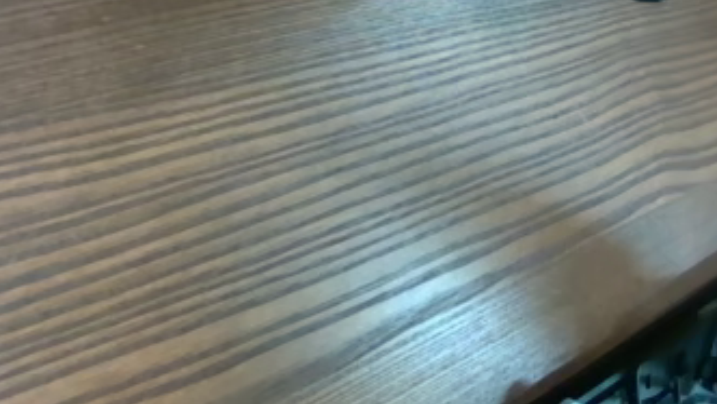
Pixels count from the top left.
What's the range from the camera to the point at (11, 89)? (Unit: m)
approximately 0.25 m
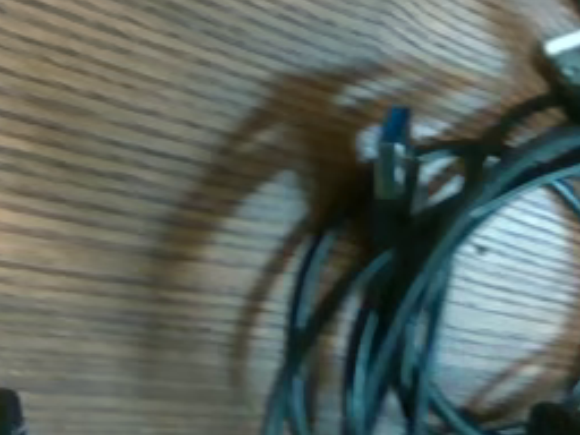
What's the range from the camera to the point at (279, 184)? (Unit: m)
approximately 0.14 m
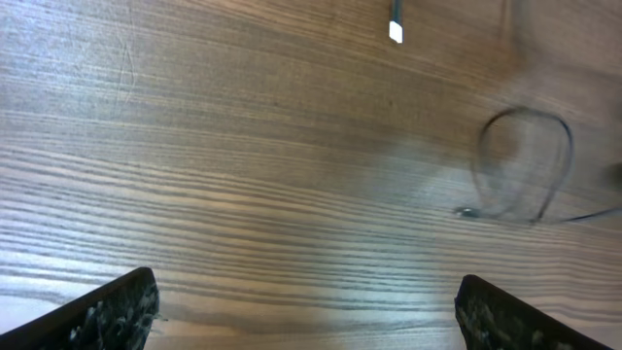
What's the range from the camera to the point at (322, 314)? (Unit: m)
approximately 0.32 m
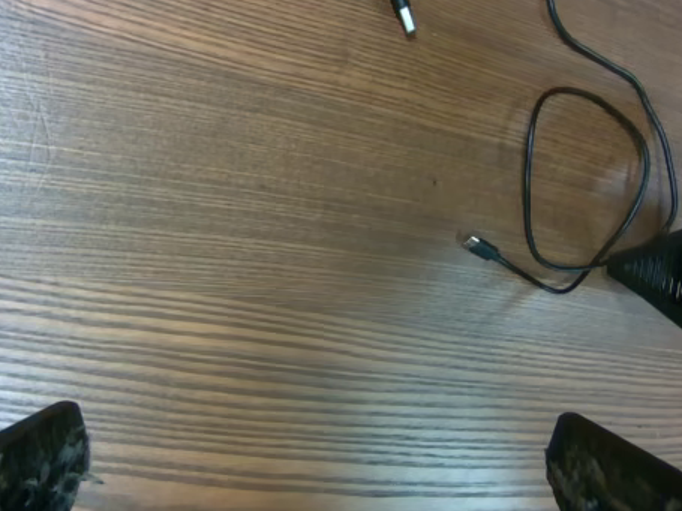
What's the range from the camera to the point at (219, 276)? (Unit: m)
approximately 0.26 m
